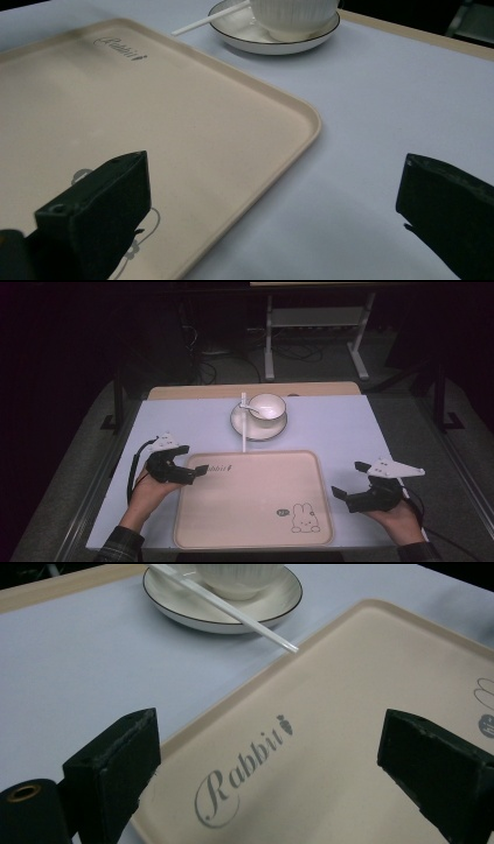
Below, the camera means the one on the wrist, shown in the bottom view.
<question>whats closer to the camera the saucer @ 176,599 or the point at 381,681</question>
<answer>The point at 381,681</answer>
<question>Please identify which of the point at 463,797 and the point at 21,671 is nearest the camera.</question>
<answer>The point at 463,797</answer>
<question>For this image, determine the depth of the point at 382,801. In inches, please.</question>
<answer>~7.1 in</answer>
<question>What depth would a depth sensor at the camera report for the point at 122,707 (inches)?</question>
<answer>~8.3 in</answer>
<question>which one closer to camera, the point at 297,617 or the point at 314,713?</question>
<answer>The point at 314,713</answer>
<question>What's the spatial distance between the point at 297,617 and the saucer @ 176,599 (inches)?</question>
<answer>~5.9 in</answer>
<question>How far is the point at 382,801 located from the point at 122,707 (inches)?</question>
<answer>~8.4 in</answer>
